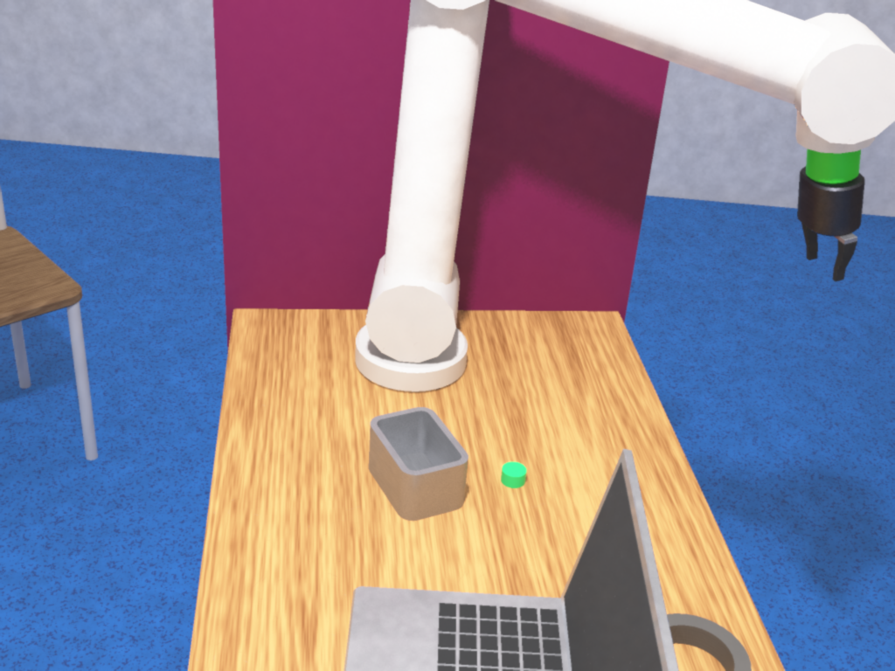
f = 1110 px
> what depth is the bin at (418, 453) at
(Unit: feet) Tell me briefly.
4.1 ft or so.
> What depth would a depth sensor at the camera report for the cap at (513, 474) (feet)? Tell me briefly.
Roughly 4.0 ft.
> Please tell me the depth of the spot at pixel (204, 426) as seen from the camera. (Unit: feet) Tell me briefly.
Roughly 9.2 ft.
> Quick one: depth of the spot at pixel (893, 611) (feet)? Tell me briefly.
7.9 ft.
> Quick one: depth of the spot at pixel (604, 619) (feet)? Tell me briefly.
3.0 ft or so.
